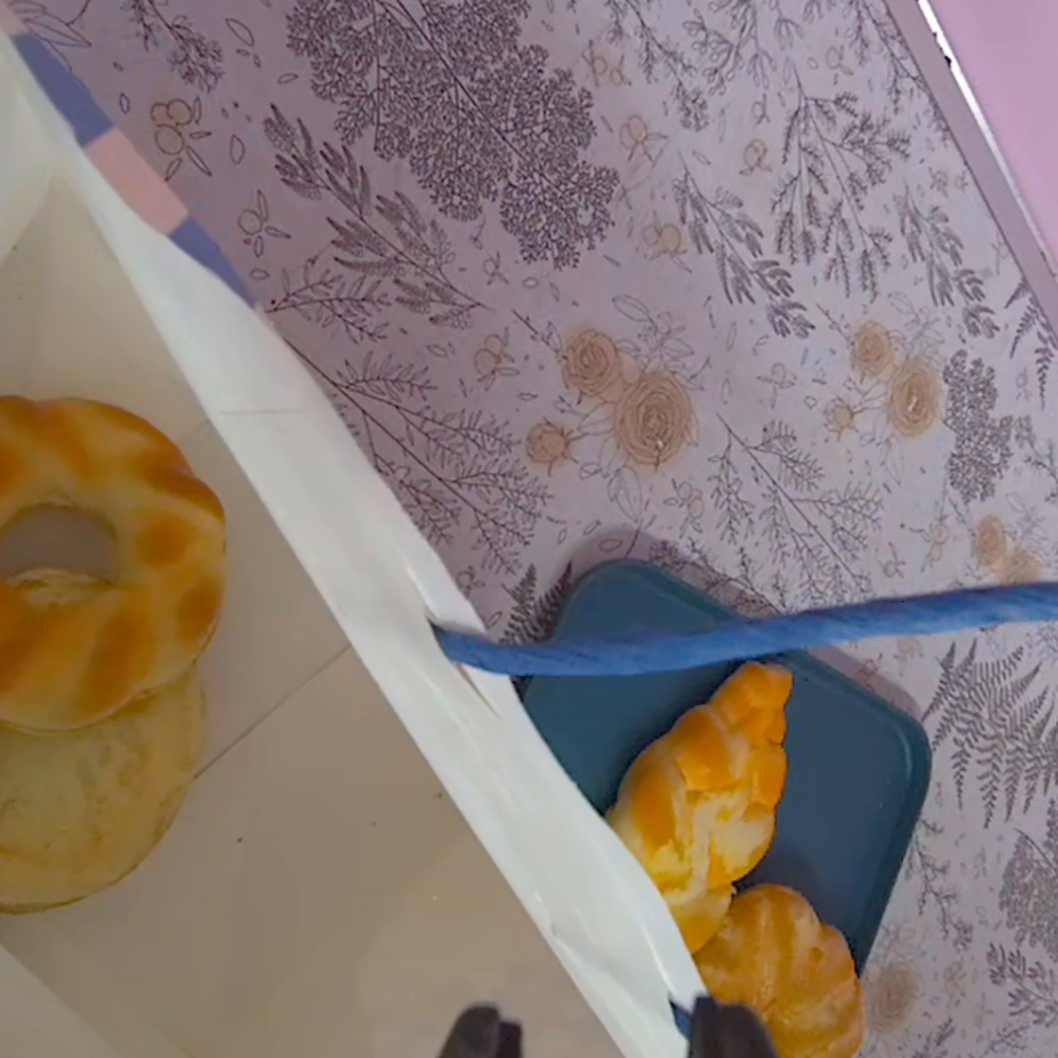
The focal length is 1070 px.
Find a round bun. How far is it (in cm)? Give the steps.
Position in the image: (55, 648)
Opposite edges: (61, 731), (107, 405)
Size in pixels = √((107 − 61)² + (731 − 405)²) = 329 px
True size ≈ 9.5 cm
Depth = focal length × true size ÷ size in pixels = 1070 × 9.5 ÷ 329 = 30.9 cm
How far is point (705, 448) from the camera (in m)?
0.498
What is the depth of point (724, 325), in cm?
49.8
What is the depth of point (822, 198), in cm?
52.2
